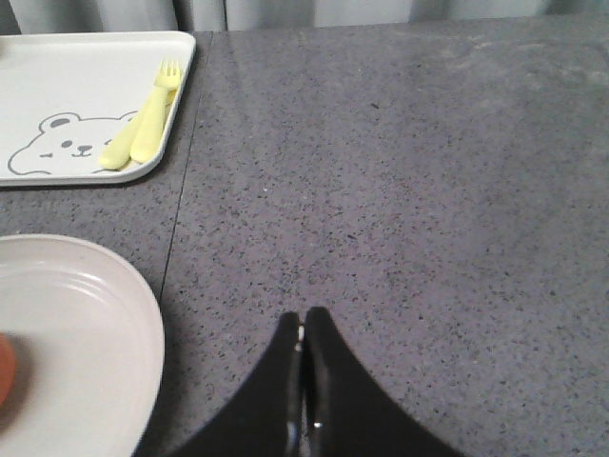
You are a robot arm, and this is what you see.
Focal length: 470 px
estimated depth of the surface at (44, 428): 23.6 centimetres
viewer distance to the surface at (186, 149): 40.2 centimetres
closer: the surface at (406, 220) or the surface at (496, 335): the surface at (496, 335)
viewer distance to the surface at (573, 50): 52.7 centimetres
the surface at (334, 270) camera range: 30.4 centimetres
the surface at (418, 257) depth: 31.2 centimetres
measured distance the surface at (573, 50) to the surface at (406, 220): 35.1 centimetres
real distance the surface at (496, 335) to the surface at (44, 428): 24.5 centimetres
